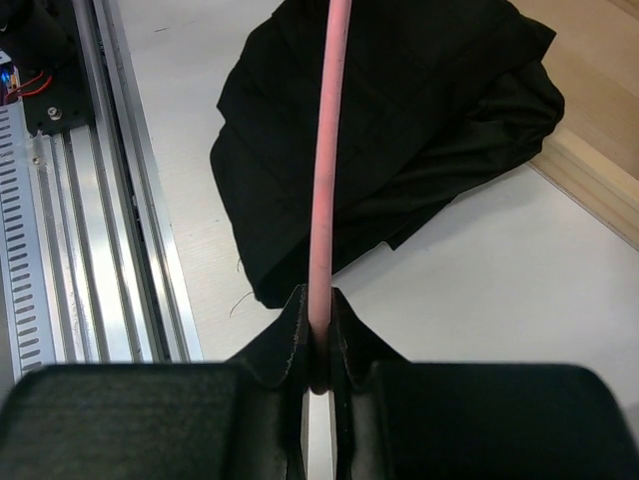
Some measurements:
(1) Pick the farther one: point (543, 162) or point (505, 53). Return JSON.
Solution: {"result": "point (543, 162)"}
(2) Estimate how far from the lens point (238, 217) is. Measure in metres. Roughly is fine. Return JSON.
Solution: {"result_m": 0.33}
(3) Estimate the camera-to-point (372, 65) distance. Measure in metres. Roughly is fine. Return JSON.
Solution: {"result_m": 0.31}
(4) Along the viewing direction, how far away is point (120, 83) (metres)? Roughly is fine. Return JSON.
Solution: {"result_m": 0.44}
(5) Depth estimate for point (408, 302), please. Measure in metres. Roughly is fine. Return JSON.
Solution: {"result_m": 0.37}
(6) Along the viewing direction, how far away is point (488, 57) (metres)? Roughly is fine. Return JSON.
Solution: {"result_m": 0.32}
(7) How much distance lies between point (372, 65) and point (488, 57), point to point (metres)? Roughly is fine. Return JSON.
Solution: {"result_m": 0.10}
